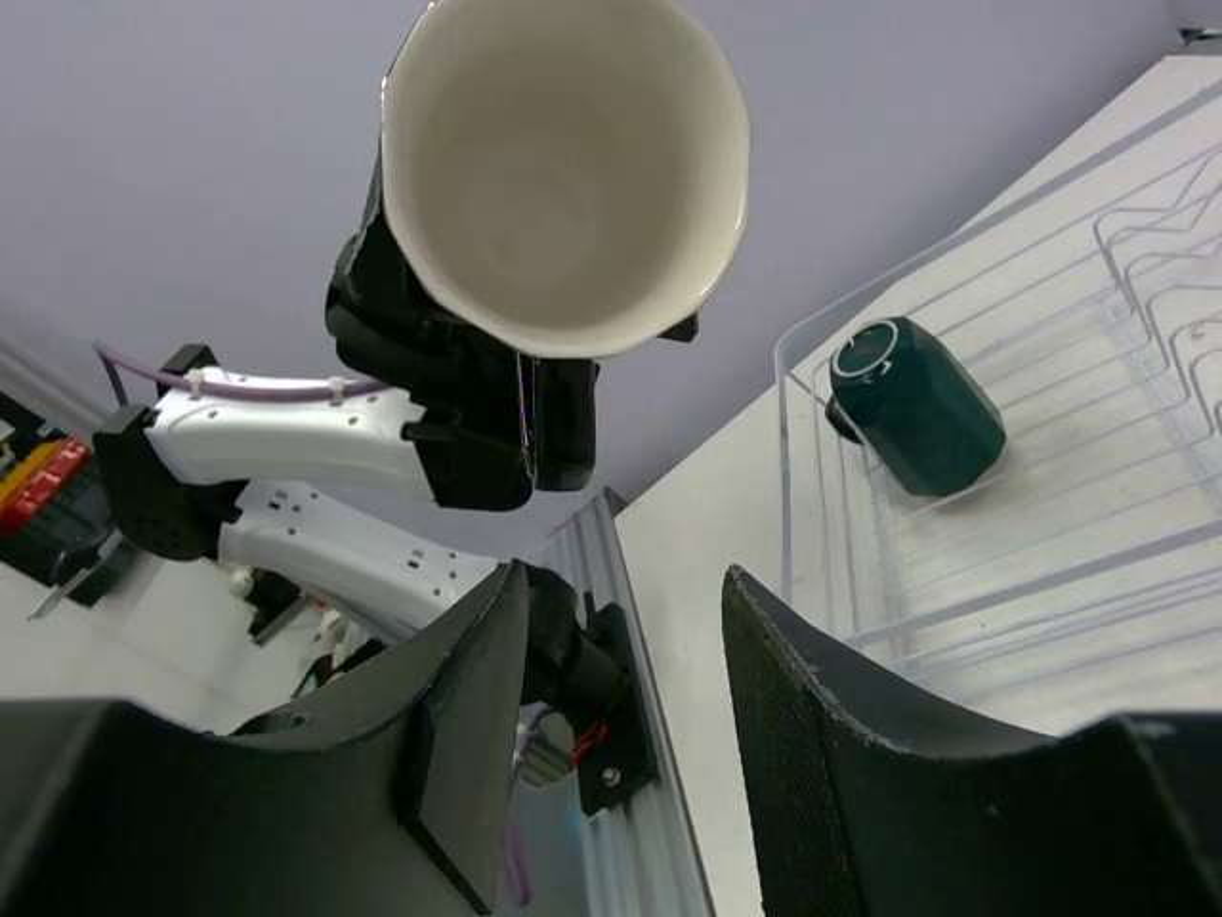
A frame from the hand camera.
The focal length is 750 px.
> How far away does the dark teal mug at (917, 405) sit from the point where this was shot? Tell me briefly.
Approximately 46.5 centimeters.
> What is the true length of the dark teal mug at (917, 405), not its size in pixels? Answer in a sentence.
It measures roughly 12.6 centimeters.
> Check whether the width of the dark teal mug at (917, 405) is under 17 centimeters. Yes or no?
Yes
